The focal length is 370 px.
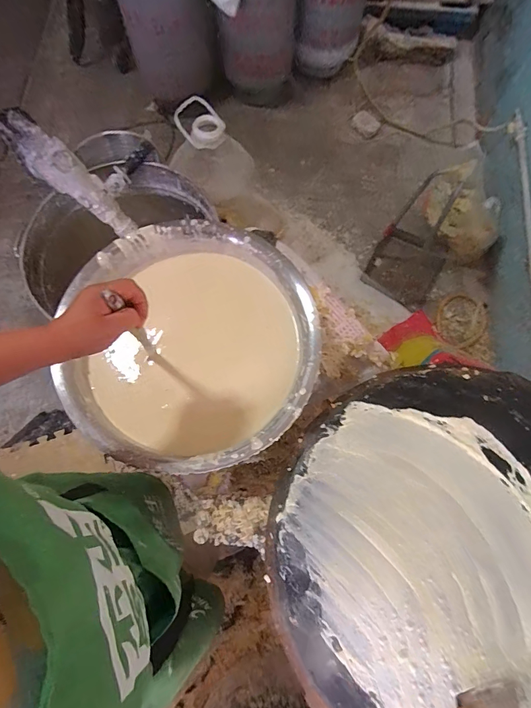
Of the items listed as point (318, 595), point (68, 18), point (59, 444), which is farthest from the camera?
point (68, 18)

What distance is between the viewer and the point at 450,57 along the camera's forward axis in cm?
207.0

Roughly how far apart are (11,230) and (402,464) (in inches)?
68.19

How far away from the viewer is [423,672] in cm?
49.7

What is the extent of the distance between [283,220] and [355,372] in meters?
1.089

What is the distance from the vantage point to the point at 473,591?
1.743 feet

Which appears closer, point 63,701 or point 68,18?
point 63,701

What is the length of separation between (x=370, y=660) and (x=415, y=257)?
1505 millimetres

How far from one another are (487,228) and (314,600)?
59.17 inches

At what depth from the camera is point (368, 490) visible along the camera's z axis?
57.6 centimetres

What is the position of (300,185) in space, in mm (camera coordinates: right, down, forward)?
(166, -746, 1810)

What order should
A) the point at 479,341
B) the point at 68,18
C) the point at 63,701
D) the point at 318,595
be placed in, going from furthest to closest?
the point at 68,18 > the point at 479,341 > the point at 318,595 > the point at 63,701

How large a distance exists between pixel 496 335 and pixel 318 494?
1.232 meters

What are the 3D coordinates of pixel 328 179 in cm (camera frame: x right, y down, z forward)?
(29.7, -78.1, 183.1)

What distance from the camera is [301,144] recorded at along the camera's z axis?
1.898 m

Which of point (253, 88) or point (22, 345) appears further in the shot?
point (253, 88)

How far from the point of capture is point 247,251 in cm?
74.7

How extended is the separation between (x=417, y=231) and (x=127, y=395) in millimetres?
1498

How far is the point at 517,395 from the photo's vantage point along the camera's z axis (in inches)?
25.76

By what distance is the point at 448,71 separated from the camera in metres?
2.048

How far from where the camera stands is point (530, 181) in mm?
1448

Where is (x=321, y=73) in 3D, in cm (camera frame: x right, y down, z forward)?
(28.6, -136.7, 202.9)
